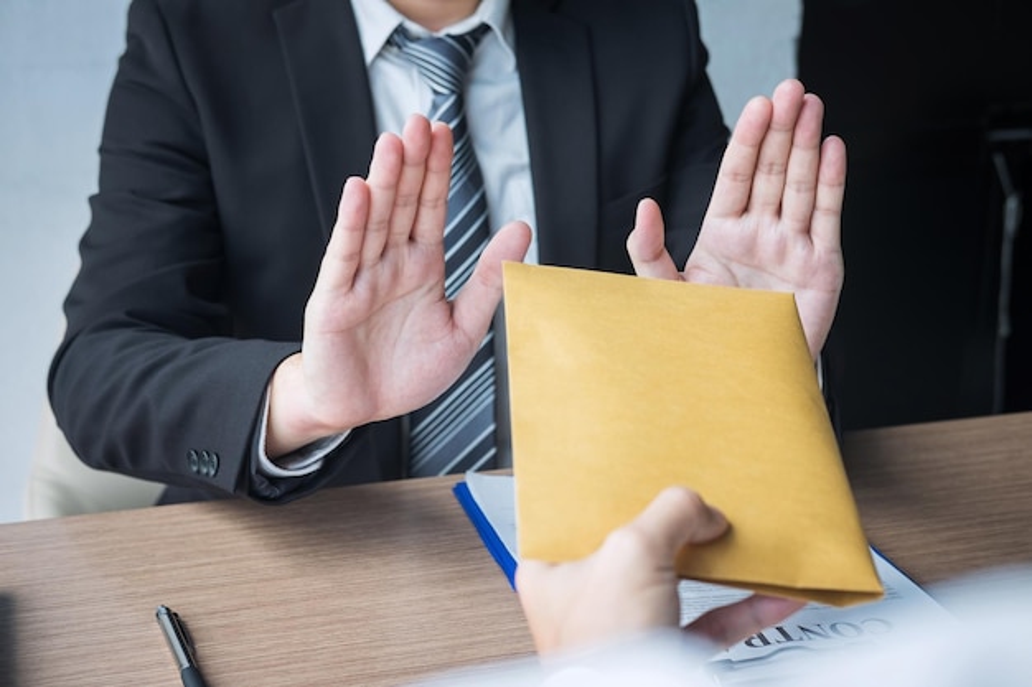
By my estimate, the yellow manila envelope located at [676, 425] is eighty-five centimetres from the camera.
The direct distance between pixel [241, 170] and the gray striped tie located at [465, 239] works out to nineteen centimetres.
Of the gray striped tie located at [465, 239] and pixel [607, 429], the shallower in depth is pixel [607, 429].
Behind pixel [348, 307], at a greater camera distance, sits pixel [241, 170], by thirty-five centimetres.
Along the camera's viewing axis, pixel [811, 213] is one hundred eleven centimetres out.
The estimated distance from pixel [348, 307] to the yellow manila envelope located at [676, 425] is twenty-six centimetres.
